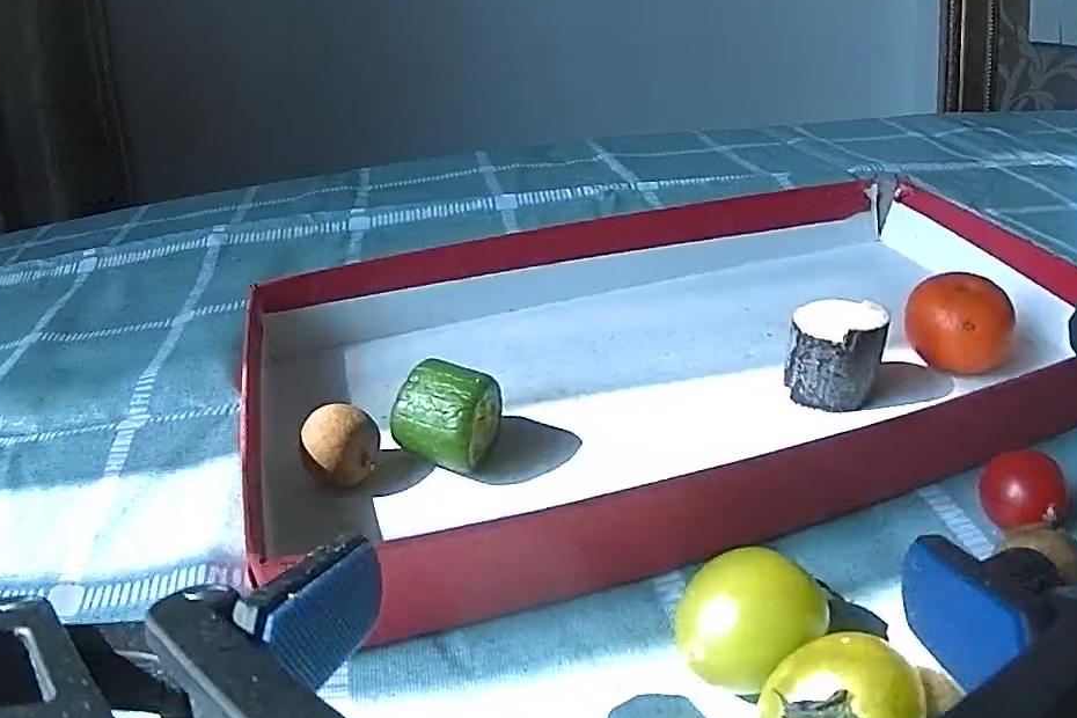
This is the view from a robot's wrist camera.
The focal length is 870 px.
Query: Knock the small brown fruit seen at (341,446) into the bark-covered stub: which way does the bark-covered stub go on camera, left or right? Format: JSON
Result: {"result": "right"}
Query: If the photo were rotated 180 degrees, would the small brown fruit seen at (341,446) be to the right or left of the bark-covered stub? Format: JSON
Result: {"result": "right"}
